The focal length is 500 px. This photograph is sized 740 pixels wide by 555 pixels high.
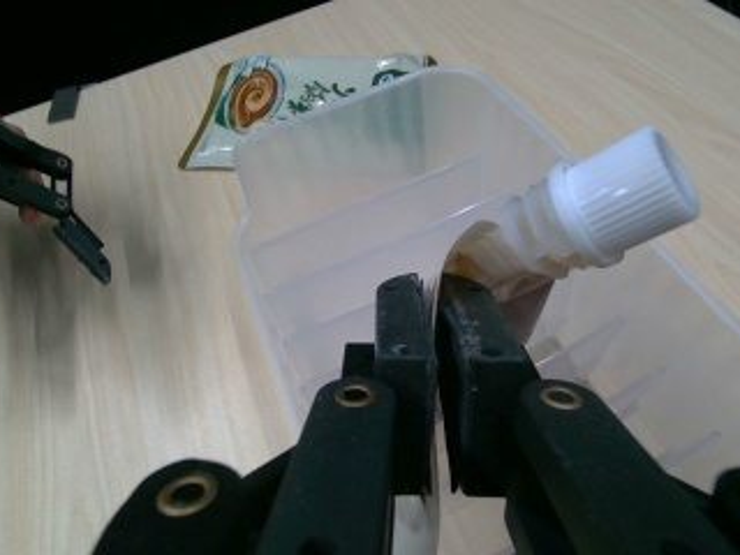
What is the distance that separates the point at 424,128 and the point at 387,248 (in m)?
0.079

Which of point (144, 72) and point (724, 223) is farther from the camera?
point (144, 72)

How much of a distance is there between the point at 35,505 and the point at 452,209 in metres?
0.251

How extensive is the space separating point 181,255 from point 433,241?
175 millimetres

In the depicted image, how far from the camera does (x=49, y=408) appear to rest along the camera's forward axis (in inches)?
10.78

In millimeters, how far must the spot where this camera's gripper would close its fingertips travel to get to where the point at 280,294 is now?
121

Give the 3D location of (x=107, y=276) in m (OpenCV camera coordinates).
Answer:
(-0.144, -0.001, 0.277)

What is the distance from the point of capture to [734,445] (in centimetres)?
16.6

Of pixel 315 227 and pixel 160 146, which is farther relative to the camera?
pixel 160 146

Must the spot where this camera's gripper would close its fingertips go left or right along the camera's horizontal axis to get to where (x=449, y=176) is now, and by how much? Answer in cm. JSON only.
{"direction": "right", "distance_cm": 2.9}

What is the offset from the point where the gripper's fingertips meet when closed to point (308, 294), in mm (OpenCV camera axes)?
(-38, 1, 115)

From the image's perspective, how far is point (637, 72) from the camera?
0.367 m

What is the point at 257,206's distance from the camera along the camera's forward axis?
0.839ft

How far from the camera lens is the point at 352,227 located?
0.246 meters

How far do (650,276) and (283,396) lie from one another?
0.177 metres

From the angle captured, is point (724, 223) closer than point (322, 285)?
No

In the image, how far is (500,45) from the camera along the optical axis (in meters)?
0.405

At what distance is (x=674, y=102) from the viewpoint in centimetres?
34.4

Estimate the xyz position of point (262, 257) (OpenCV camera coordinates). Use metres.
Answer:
(-0.051, -0.009, 0.239)

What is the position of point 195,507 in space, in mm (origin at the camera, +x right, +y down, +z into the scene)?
(-18, 24, 53)

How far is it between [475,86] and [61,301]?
0.902ft

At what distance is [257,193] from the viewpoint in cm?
25.2

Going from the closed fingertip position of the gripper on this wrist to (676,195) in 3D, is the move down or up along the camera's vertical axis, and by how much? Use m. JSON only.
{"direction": "up", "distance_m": 0.020}

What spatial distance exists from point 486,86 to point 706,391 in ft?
0.514

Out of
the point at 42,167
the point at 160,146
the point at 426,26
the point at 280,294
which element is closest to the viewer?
the point at 280,294

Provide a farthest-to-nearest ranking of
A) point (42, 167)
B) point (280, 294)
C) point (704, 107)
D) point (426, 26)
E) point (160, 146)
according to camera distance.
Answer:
point (426, 26) > point (160, 146) > point (704, 107) > point (42, 167) > point (280, 294)

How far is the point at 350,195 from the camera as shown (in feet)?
0.898
